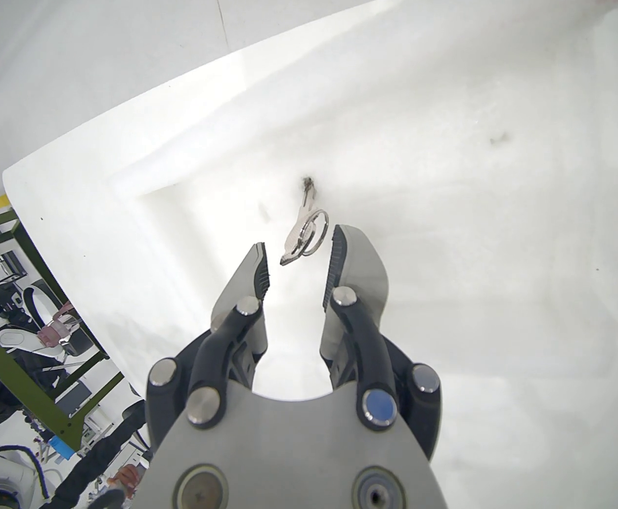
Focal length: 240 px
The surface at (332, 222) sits 5.5 inches from the camera.
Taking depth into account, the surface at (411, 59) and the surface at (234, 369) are 5.1 inches apart.
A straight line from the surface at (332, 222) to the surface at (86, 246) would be 14.0 inches long.
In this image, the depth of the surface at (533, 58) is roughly 2.9 inches.
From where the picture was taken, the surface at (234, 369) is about 2.8 inches away.
